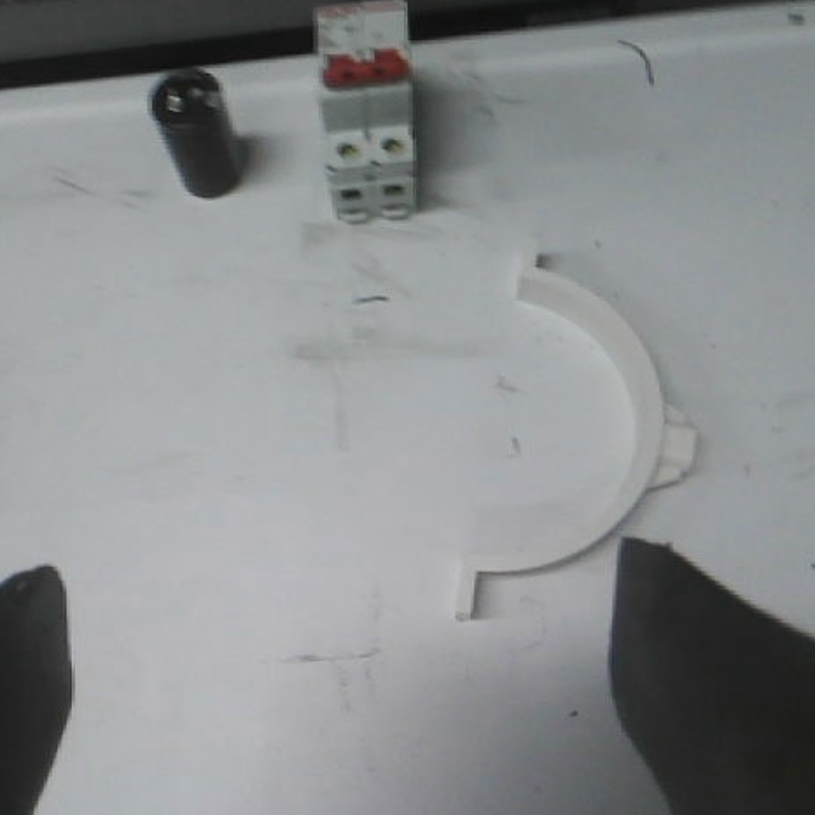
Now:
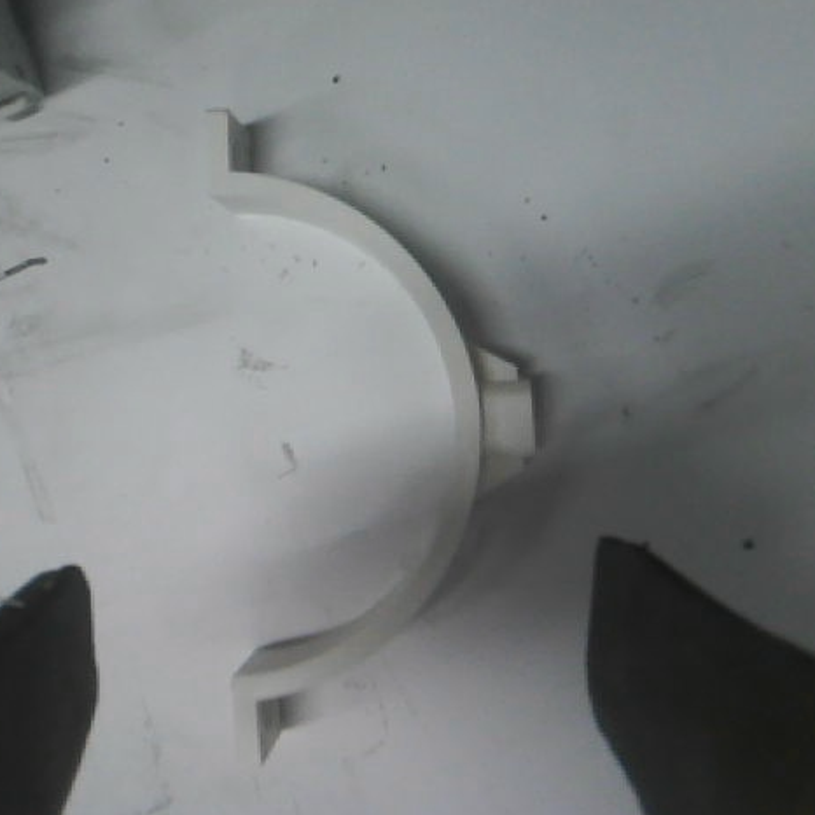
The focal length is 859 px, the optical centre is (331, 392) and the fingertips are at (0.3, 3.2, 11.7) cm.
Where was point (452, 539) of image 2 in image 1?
[619, 512]
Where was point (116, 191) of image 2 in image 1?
[443, 271]
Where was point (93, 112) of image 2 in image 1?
[441, 227]
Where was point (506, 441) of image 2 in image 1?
[674, 457]
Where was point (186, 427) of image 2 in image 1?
[450, 414]
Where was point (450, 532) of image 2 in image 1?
[618, 508]
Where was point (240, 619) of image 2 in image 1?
[457, 537]
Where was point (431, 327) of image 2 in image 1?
[629, 392]
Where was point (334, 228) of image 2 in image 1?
[582, 318]
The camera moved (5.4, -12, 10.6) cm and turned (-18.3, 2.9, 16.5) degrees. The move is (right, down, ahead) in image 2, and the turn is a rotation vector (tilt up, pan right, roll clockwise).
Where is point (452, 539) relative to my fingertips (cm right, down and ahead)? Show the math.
Match in image 1: (619, 512)
Lens distortion: small
With the camera's turn undone = (619, 512) rotated by (18.3, -2.9, -16.5) degrees = (560, 157)
Shift in y = 157 - 539 = -382 px
Pixels from centre = 157 - 392 = -235 px
Depth = (focal length · move down - pixels from centre · move ahead) / shift = (859 · (-12) - (-235) · 10.6) / (-382) = (-10308 - (-2491)) / (-382) = -7817 / (-382) = 20.5 cm
Right of the camera = (x - centre x) · depth / focal length = (452 - 331) · 20.5 / 859 = 2.9 cm
Down from the camera = (y - centre y) · depth / focal length = (539 - 392) · 20.5 / 859 = 3.5 cm
Offset = (right, down, depth) - fingertips = (2.9, 3.5, 20.5) - (0.3, 3.2, 11.7) = (2.6, 0.3, 8.8) cm
Between the fingers? no
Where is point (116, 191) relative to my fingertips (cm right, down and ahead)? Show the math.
Match in image 1: (443, 271)
Lens distortion: small
With the camera's turn undone = (443, 271) rotated by (18.3, -2.9, -16.5) degrees = (324, -52)
Shift in y = -52 - 191 = -243 px
Pixels from centre = -52 - 392 = -444 px
Depth = (focal length · move down - pixels from centre · move ahead) / shift = (859 · (-12) - (-444) · 10.6) / (-243) = (-10308 - (-4706.4)) / (-243) = -5601.6 / (-243) = 23.1 cm
Right of the camera = (x - centre x) · depth / focal length = (116 - 331) · 23.1 / 859 = -5.8 cm
Down from the camera = (y - centre y) · depth / focal length = (191 - 392) · 23.1 / 859 = -5.4 cm
Offset = (right, down, depth) - fingertips = (-5.8, -5.4, 23.1) - (0.3, 3.2, 11.7) = (-6.1, -8.6, 11.4) cm
Between the fingers? no
